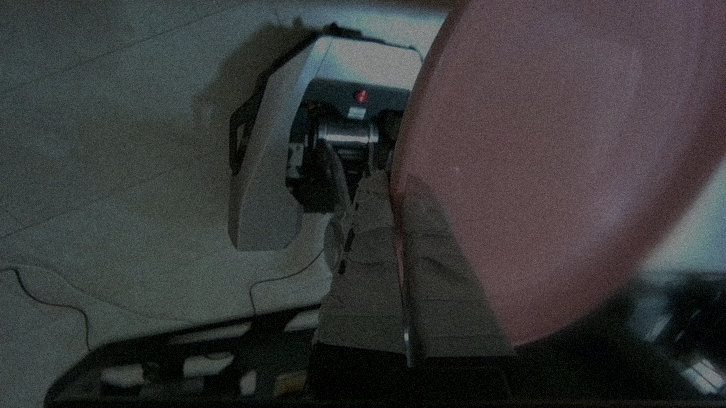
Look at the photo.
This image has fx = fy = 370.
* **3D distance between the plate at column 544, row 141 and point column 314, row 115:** 0.78 meters
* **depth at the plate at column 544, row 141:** 0.17 meters
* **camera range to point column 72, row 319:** 1.20 meters
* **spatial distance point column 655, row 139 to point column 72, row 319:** 1.55 meters
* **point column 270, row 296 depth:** 1.43 meters
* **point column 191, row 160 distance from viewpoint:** 1.06 meters
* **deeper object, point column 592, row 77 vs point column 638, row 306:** Point column 638, row 306
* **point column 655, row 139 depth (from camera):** 0.18 meters
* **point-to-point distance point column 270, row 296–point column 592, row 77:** 1.40 meters
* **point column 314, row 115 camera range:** 0.90 meters
